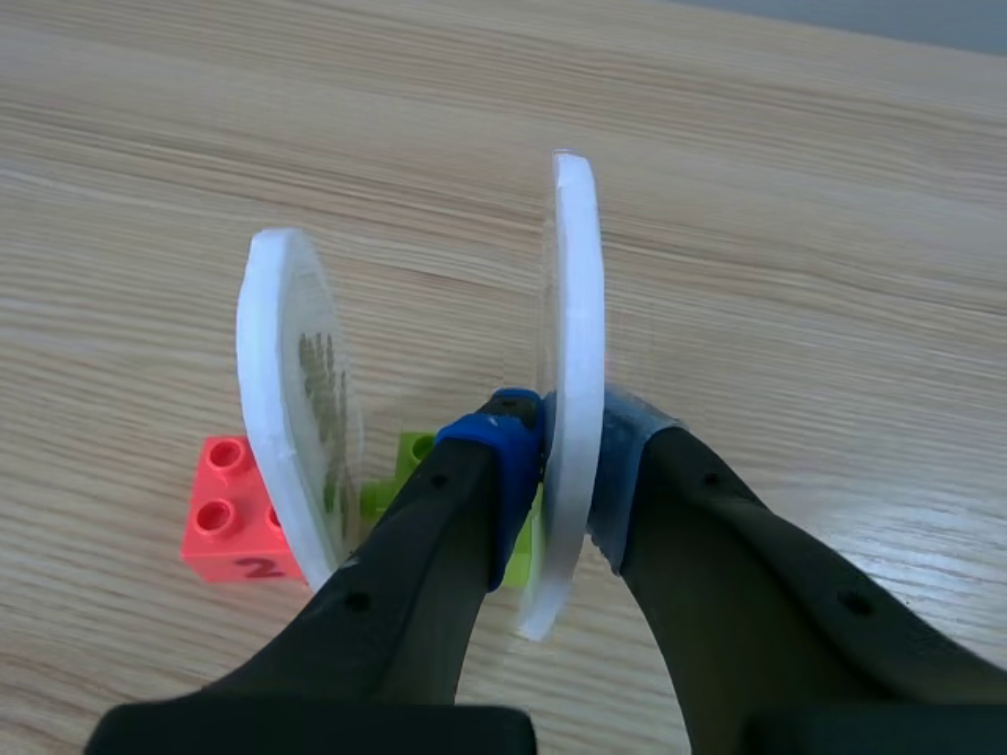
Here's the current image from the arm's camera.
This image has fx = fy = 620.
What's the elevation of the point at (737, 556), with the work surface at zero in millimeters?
approx. 73 millimetres

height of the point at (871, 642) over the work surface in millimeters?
approx. 88 millimetres

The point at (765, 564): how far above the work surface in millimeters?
approx. 78 millimetres

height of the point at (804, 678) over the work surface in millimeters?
approx. 78 millimetres

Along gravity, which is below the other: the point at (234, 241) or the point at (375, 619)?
the point at (234, 241)

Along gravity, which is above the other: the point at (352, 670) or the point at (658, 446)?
the point at (352, 670)

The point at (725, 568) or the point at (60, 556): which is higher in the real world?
the point at (725, 568)

